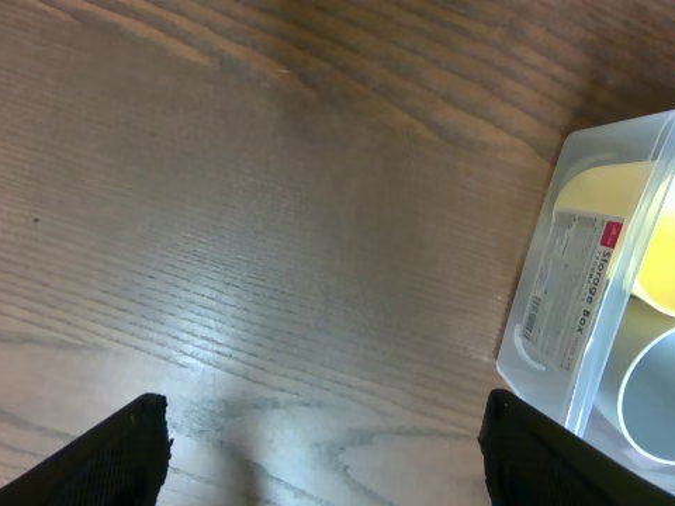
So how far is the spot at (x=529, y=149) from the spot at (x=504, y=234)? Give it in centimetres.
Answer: 5.3
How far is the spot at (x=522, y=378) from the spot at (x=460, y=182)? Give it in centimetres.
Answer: 12.3
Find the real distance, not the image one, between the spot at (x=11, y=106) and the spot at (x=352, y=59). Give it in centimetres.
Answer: 19.2
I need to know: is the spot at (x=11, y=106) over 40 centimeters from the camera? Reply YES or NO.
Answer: NO
